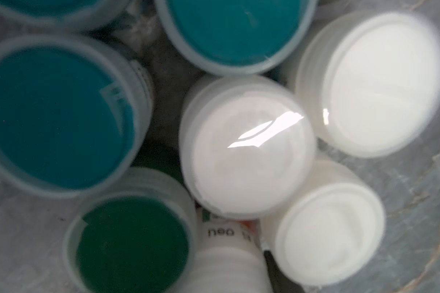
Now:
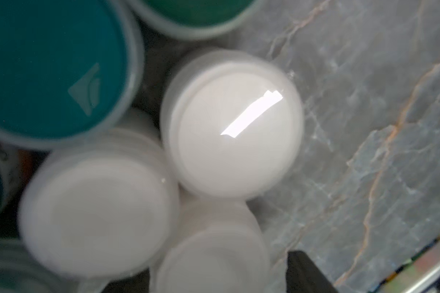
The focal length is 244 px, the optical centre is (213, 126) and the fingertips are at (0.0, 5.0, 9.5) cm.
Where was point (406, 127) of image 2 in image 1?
out of view
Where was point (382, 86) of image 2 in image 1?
out of view
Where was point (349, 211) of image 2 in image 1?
[428, 211]
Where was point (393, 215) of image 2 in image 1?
out of view
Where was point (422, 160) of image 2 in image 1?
out of view
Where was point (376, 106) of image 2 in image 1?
out of view
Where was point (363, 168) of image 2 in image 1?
out of view
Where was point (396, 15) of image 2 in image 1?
out of view
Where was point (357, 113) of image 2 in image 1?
out of view
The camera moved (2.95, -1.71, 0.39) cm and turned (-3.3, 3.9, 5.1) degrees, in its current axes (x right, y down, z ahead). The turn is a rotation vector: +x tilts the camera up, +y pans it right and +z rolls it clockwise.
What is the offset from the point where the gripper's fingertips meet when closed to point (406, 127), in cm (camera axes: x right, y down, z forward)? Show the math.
Match in image 1: out of view, so can't triangulate
Depth ≈ 11.0 cm
Right of the camera = (x - centre x) * depth / focal length = (406 - 213) * 11.0 / 244 = 8.7 cm
Down from the camera = (y - centre y) * depth / focal length = (127 - 126) * 11.0 / 244 = 0.0 cm
Offset = (right, down, depth) - fingertips = (8.7, 0.0, 11.0) - (0.0, 5.0, 9.5) = (8.7, -5.0, 1.5) cm
Between the fingers? no
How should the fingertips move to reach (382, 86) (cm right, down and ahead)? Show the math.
Match in image 1: out of view, so can't triangulate
Depth ≈ 10.0 cm
Right of the camera = (x - centre x) * depth / focal length = (382 - 213) * 10.0 / 244 = 6.9 cm
Down from the camera = (y - centre y) * depth / focal length = (86 - 126) * 10.0 / 244 = -1.6 cm
Offset = (right, down, depth) - fingertips = (6.9, -1.6, 10.0) - (0.0, 5.0, 9.5) = (6.9, -6.6, 0.5) cm
Between the fingers? no
